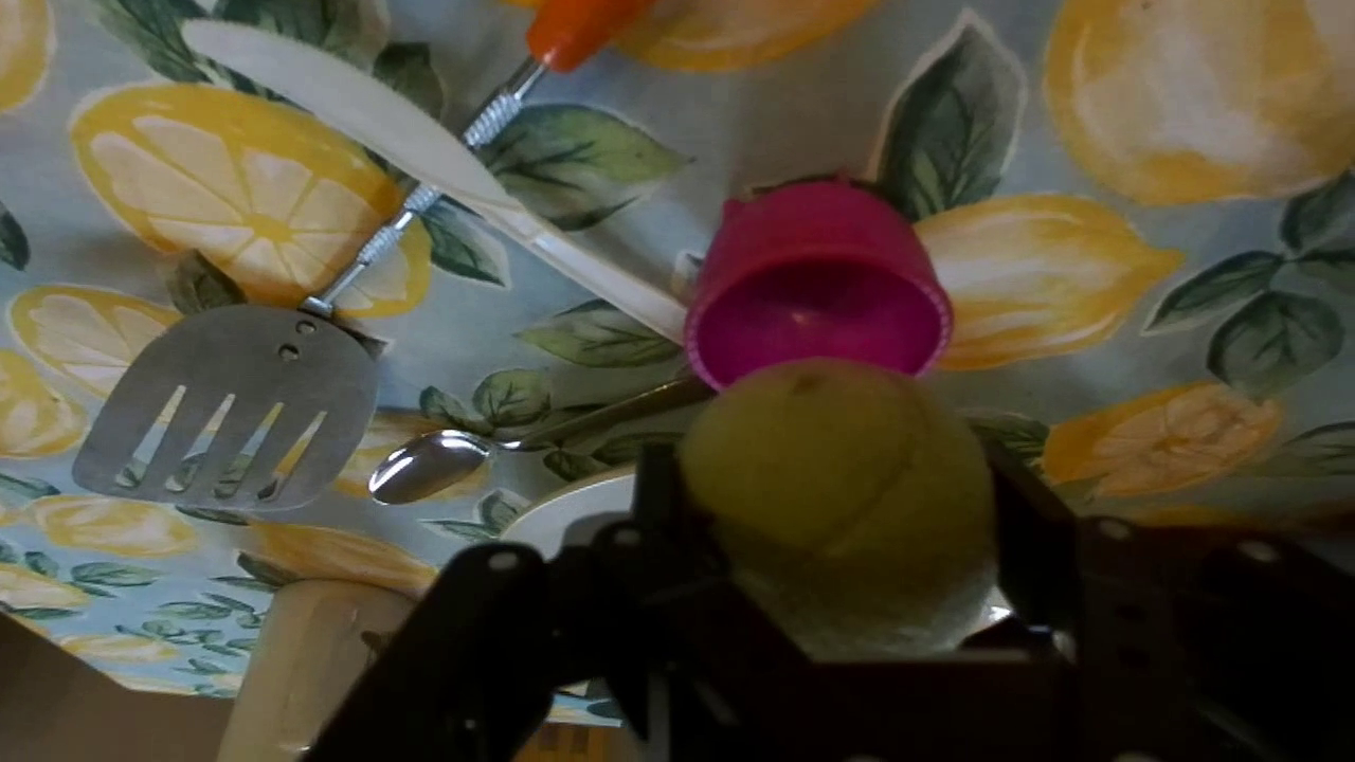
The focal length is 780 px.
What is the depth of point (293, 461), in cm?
26.1
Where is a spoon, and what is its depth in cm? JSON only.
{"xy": [429, 467], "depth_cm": 27.5}
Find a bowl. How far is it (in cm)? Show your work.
Position in the image: (815, 227)
Edges: (694, 291), (934, 271)
Span in the image = sqrt((934 - 694)^2 + (291 - 271)^2) = 241 px
Actual span ≈ 5.1 cm
Distance from the camera = focal length * actual span / span in the image = 780 * 5.1 / 241 = 16.5 cm
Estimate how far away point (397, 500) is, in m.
0.285
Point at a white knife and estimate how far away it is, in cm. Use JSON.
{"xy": [423, 149], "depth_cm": 16.5}
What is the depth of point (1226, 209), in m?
0.181
